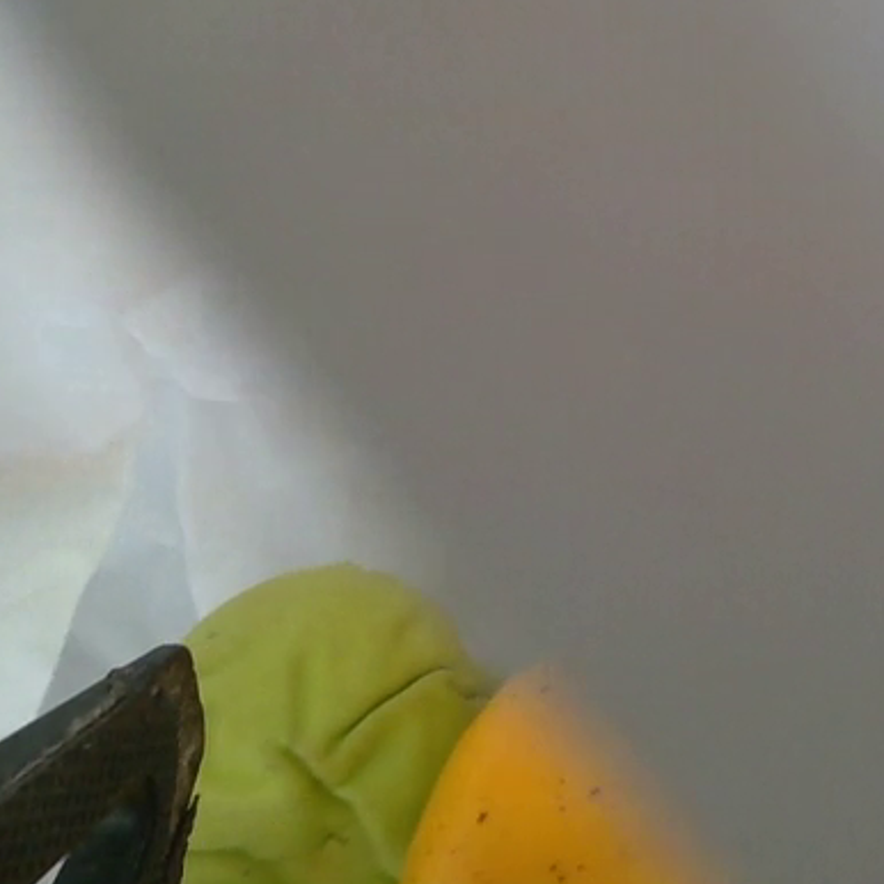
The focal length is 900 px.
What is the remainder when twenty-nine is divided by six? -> Five.
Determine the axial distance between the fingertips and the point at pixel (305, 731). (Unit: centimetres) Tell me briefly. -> Looks like 2.9cm.
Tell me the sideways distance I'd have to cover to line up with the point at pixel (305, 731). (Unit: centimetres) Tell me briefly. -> 4.5cm to the left, roughly.
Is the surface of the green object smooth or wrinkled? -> Wrinkled, with several creases.
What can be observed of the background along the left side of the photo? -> The background on the left is a pale, whitish material with visible folds or edges.
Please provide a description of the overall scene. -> A large, blurred grey area covers much of the view, with a pale background visible at the left. Near the bottom are a yellow-green, creased object and a smooth orange-yellow object with dark specks. The dark tip of what appears to be a gripper finger extends in from the lower left.
